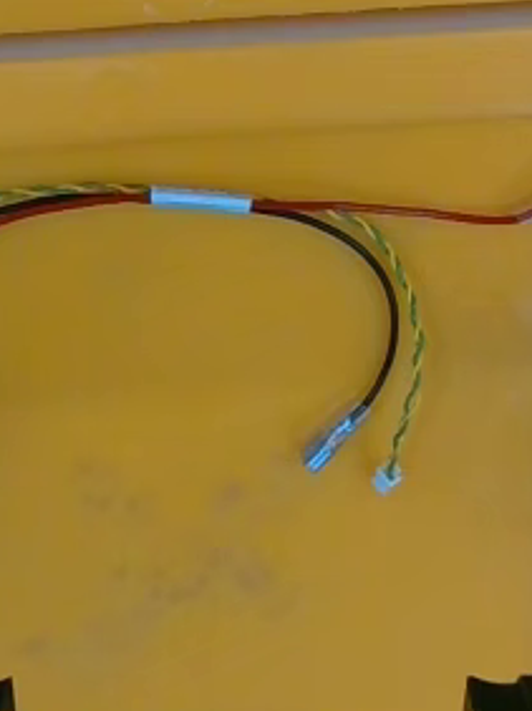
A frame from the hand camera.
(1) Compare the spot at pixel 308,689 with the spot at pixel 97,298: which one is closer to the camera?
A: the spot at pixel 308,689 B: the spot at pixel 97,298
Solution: B
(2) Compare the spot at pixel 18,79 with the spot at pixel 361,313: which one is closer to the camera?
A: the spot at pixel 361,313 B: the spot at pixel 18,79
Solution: B
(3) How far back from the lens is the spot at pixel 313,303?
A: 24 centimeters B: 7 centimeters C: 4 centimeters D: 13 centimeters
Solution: A
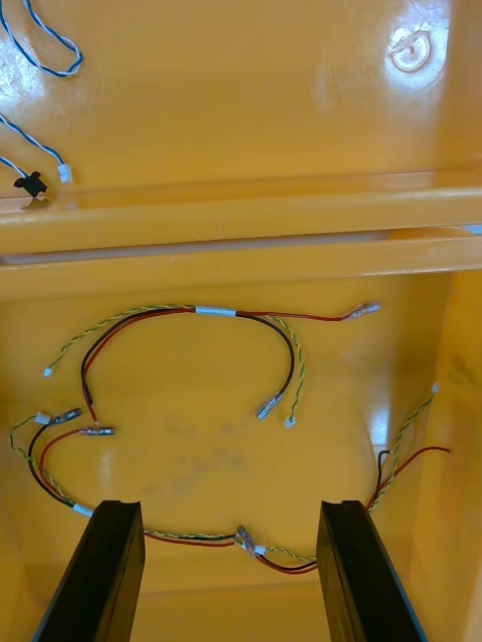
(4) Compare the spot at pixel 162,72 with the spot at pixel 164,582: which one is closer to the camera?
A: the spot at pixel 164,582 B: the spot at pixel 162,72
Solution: B
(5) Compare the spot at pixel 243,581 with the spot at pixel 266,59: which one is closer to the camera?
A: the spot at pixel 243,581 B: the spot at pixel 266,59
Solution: B
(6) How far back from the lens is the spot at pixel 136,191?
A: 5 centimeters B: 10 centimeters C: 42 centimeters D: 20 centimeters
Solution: D
